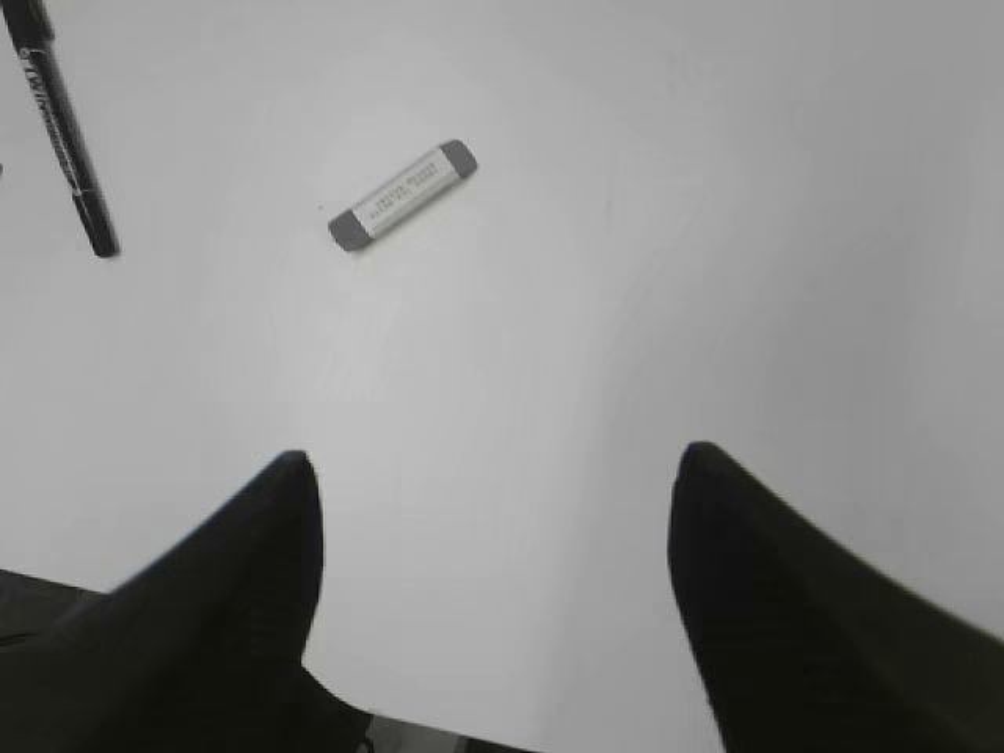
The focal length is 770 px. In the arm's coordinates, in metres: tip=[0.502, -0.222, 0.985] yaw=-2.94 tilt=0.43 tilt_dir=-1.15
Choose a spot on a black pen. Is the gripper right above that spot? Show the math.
Black pen: pixel (29, 27)
Spot straight below the gripper: (537, 405)
Offset right in the picture ≈ -0.209 m
Offset up in the picture ≈ 0.159 m
Picture right, in the arm's axes = (cos(yaw), sin(yaw)) = (cos(-2.94), sin(-2.94)) = (-0.980, -0.200)
Picture up, in the arm's axes = (-sin(yaw), cos(yaw)) = (0.200, -0.980)
Move = offset right × picture right + offset up × picture up = -0.209 × (-0.980, -0.200) + 0.159 × (0.200, -0.980) = (0.237, -0.114) m
Target = tip + move = (0.502, -0.222) + (0.237, -0.114) = (0.739, -0.336) m
Length of the move = √(0.237² + (-0.114)²) = 0.263 m
Lined up (within 0.02 m)? 0.263 ≥ 0.02, so no
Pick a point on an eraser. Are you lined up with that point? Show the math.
Eraser: pixel (430, 176)
Spot straight below the gripper: (537, 405)
Offset right in the picture ≈ -0.042 m
Offset up in the picture ≈ 0.094 m
Picture right, in the arm's axes = (cos(yaw), sin(yaw)) = (cos(-2.94), sin(-2.94)) = (-0.980, -0.200)
Picture up, in the arm's axes = (-sin(yaw), cos(yaw)) = (0.200, -0.980)
Move = offset right × picture right + offset up × picture up = -0.042 × (-0.980, -0.200) + 0.094 × (0.200, -0.980) = (0.060, -0.084) m
Target = tip + move = (0.502, -0.222) + (0.060, -0.084) = (0.562, -0.306) m
Length of the move = √(0.060² + (-0.084)²) = 0.103 m
Lined up (within 0.02 m)? 0.103 ≥ 0.02, so no
